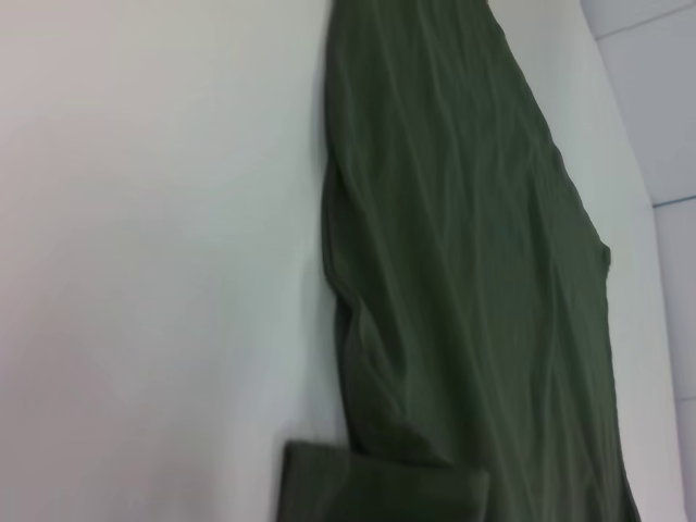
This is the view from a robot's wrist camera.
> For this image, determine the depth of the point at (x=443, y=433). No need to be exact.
29 centimetres
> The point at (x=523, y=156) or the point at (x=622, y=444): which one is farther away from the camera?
the point at (x=622, y=444)
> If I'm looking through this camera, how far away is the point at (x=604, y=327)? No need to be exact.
64 centimetres
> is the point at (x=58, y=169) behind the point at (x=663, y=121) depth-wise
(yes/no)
no
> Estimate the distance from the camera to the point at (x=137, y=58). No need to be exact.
19 centimetres
